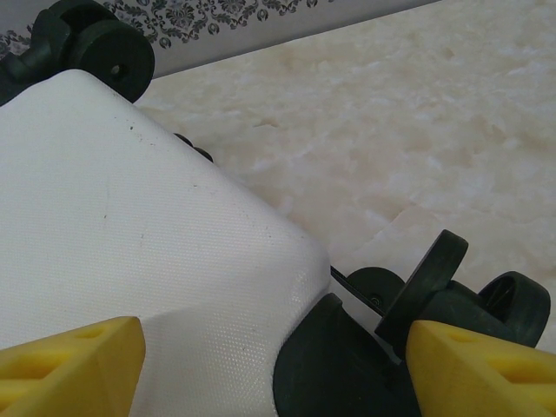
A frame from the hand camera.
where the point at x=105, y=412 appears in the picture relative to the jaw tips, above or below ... below
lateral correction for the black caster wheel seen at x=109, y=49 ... left
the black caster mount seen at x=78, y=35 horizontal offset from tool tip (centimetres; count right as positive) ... -11.3
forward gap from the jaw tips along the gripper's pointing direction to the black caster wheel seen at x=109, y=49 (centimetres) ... 15.5
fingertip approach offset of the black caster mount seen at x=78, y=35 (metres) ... 0.148
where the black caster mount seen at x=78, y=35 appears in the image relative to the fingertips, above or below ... above
